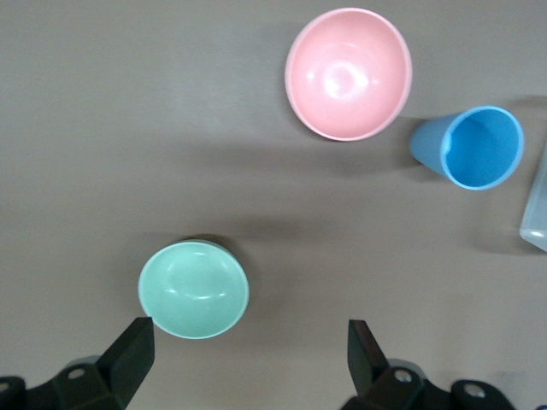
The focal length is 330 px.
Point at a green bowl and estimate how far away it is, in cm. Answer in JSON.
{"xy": [192, 284], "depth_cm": 45.7}
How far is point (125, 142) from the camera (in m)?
0.41
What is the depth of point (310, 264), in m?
0.47
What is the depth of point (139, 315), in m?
0.48
